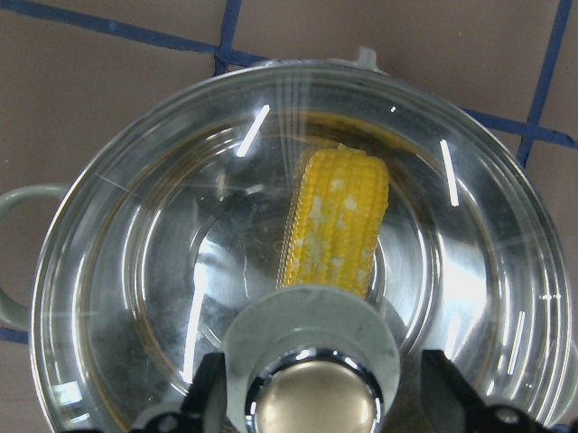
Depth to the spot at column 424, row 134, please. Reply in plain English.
In camera coordinates, the spot at column 424, row 134 has a depth of 199 mm.
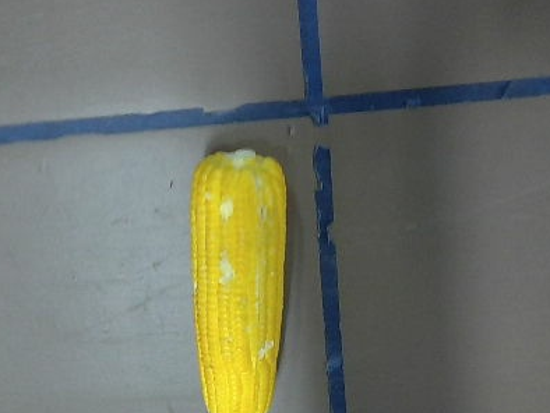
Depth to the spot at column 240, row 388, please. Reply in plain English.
In camera coordinates, the spot at column 240, row 388 has a depth of 350 mm.
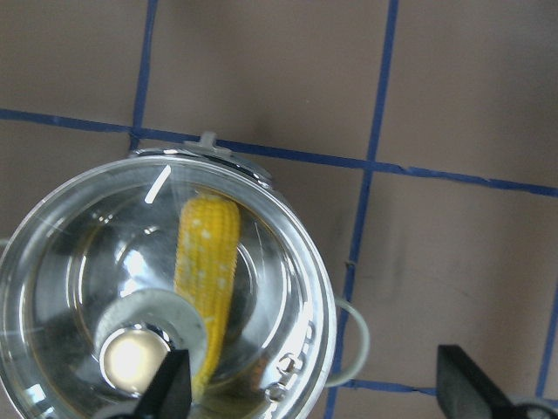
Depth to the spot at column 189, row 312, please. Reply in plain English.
In camera coordinates, the spot at column 189, row 312 has a depth of 255 mm.
